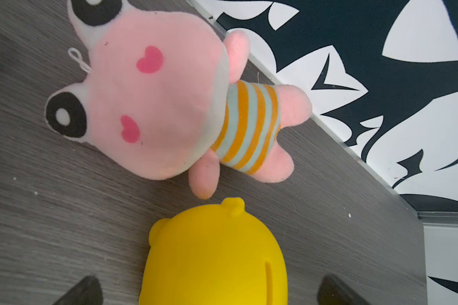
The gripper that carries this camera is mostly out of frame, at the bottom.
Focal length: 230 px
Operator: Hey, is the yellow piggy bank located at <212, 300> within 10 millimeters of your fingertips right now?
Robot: No.
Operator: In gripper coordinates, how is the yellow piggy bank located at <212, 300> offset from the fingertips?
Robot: 3 millimeters to the right, 21 millimeters down, 9 millimeters forward.
